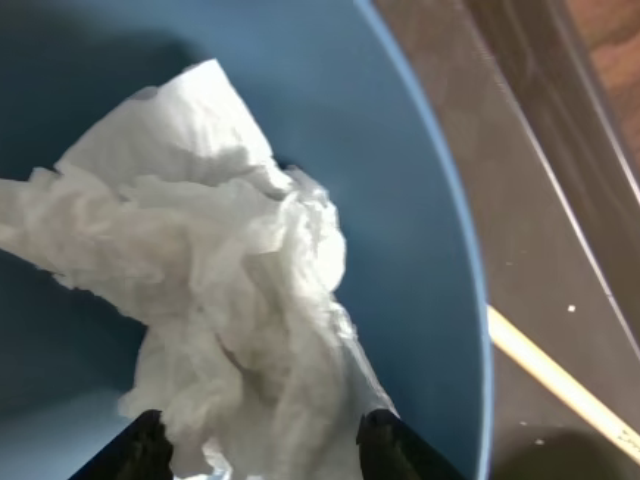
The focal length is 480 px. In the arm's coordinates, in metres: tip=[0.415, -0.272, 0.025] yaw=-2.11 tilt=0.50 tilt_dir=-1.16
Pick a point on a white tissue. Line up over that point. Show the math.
White tissue: at (168, 226)
Going straight down, the gripper lands at: (257, 435)
Gap right in the picture ≈ -0.018 m
Gap up in the picture ≈ 0.040 m
Picture right, in the arm's axes = (cos(yaw), sin(yaw)) = (cos(-2.11), sin(-2.11)) = (-0.513, -0.858)
Picture up, in the arm's axes = (-sin(yaw), cos(yaw)) = (0.858, -0.513)
Move = gap right × picture right + gap up × picture up = -0.018 × (-0.513, -0.858) + 0.040 × (0.858, -0.513) = (0.044, -0.005) m
Target = tip + move = (0.415, -0.272) + (0.044, -0.005) = (0.459, -0.277) m
Length of the move = √(0.044² + (-0.005)²) = 0.044 m
Already lined up (within 0.02 m)? 0.044 ≥ 0.02, so no
